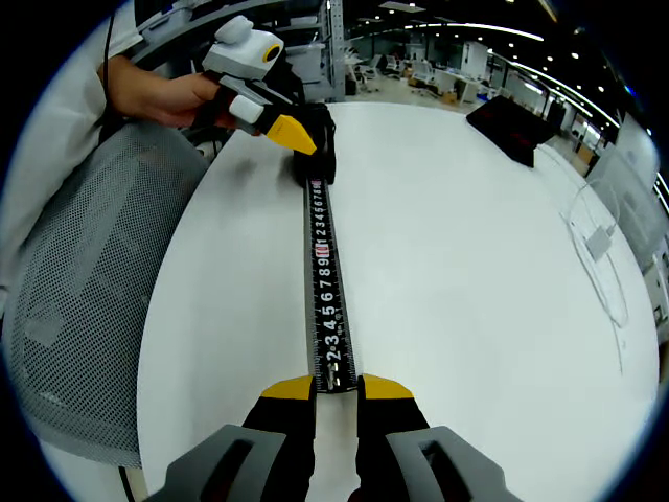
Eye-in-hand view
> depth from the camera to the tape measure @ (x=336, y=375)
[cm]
11.2 cm.
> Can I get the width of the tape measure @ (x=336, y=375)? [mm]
25 mm.
